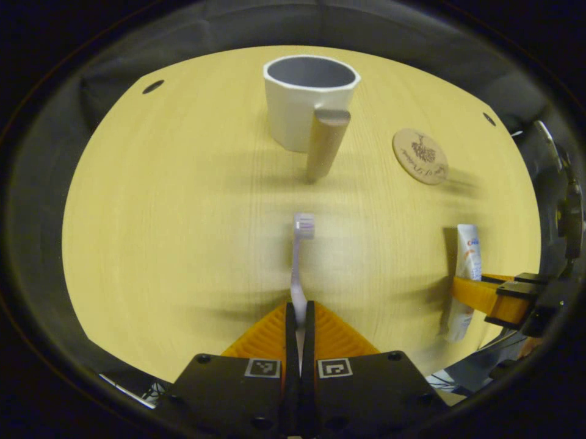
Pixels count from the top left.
1. I need to know if the pale lilac toothbrush at (299, 300) is closer than 10 cm to the camera.
no
2. Taking 30 cm as the threshold, is the surface at (296, 291) beyond it from the camera?
no
3. What is the Euclidean distance between the coaster at (420, 155) and the white cup at (303, 100) (cm)?
19.9 cm
4. Report the depth difference of the coaster at (420, 155) with respect to the white cup at (303, 100). Give it in cm.
9.4 cm
5. what depth is the surface at (402, 235) at
Give it in cm.
20.3 cm
6. what's the real distance the surface at (296, 291) to the pale lilac toothbrush at (299, 300)
Give it in cm.
0.9 cm
7. Depth order question: does the surface at (279, 267) come after the surface at (333, 366) going away from the camera?
yes
8. what depth is the surface at (202, 150) at
Give it in cm.
21.9 cm
